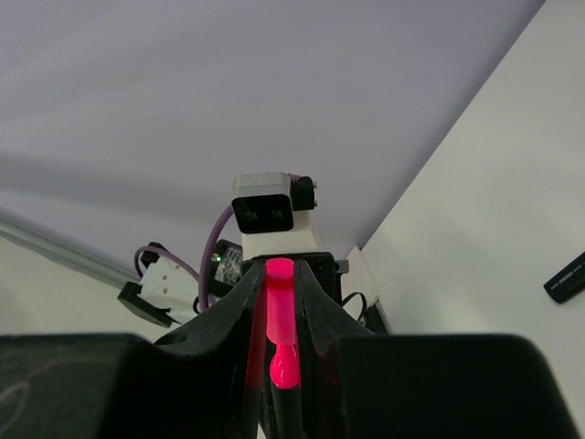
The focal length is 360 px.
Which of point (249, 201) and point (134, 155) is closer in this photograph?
point (249, 201)

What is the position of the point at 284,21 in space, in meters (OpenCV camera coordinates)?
(-0.015, -0.327, 0.584)

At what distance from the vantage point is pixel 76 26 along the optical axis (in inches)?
22.60

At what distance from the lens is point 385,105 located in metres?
0.643

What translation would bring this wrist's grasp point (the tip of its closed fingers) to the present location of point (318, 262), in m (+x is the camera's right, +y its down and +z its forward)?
(0.022, 0.008, 0.097)

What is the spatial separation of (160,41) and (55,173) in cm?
32.0

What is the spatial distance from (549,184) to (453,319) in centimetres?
18.5

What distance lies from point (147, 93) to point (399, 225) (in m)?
0.496

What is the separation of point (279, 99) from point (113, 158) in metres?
0.325

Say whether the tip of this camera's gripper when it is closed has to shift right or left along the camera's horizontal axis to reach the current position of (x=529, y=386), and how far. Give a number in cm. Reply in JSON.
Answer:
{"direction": "right", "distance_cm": 2.5}

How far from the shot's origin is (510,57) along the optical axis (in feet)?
1.885

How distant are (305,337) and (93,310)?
0.847 m

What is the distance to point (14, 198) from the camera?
2.273 feet

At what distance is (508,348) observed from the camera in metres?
0.032

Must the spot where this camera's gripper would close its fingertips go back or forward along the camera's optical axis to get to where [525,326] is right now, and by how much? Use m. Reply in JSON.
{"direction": "forward", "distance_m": 0.192}

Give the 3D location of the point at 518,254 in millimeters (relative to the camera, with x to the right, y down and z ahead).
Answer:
(243, 35, 387)

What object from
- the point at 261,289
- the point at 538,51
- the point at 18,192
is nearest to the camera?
the point at 261,289

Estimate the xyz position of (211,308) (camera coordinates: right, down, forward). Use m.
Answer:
(-0.021, 0.022, 0.094)

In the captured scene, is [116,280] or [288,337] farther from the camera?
[116,280]

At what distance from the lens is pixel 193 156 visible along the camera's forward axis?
669 mm

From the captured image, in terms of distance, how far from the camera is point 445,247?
0.500 metres

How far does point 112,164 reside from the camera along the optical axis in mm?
669

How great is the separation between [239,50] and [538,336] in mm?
571

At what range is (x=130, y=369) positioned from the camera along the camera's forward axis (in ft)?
0.113

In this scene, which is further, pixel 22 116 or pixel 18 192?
pixel 18 192

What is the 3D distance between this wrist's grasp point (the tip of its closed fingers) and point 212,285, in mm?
202

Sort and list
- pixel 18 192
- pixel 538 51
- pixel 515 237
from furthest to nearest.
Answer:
1. pixel 18 192
2. pixel 538 51
3. pixel 515 237
